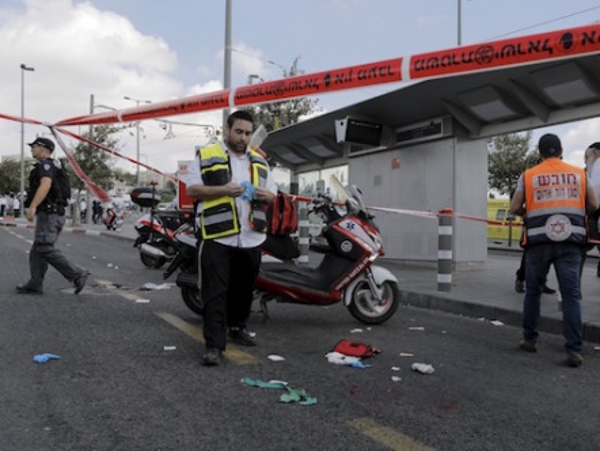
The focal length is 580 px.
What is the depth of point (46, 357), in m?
4.02
